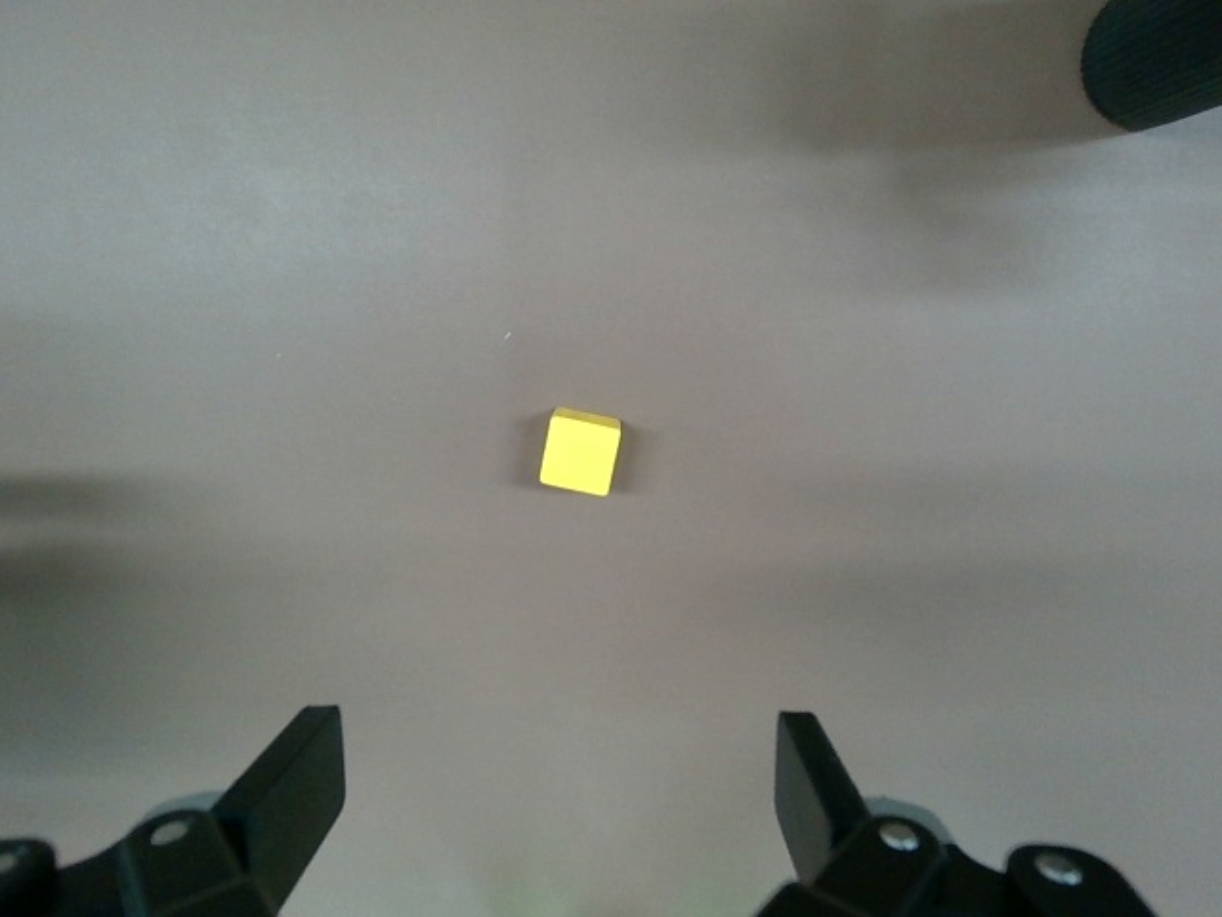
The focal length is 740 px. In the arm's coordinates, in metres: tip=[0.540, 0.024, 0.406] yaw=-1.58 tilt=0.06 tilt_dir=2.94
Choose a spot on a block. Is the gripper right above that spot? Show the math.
Block: at (583, 440)
Spot straight below the gripper: (601, 456)
Gap right in the picture: about -0.013 m
Gap up in the picture: about 0.012 m
Picture right, in the arm's axes = (cos(yaw), sin(yaw)) = (cos(-1.58), sin(-1.58)) = (-0.009, -1.000)
Picture up, in the arm's axes = (-sin(yaw), cos(yaw)) = (1.000, -0.009)
Move = gap right * picture right + gap up * picture up = -0.013 * (-0.009, -1.000) + 0.012 * (1.000, -0.009) = (0.012, 0.013) m
New position = tip + move = (0.540, 0.024) + (0.012, 0.013) = (0.552, 0.037) m
Distance to move = sqrt(0.012^2 + 0.013^2) = 0.018 m
Lined up (within 0.02 m)? 0.018 < 0.02, so yes
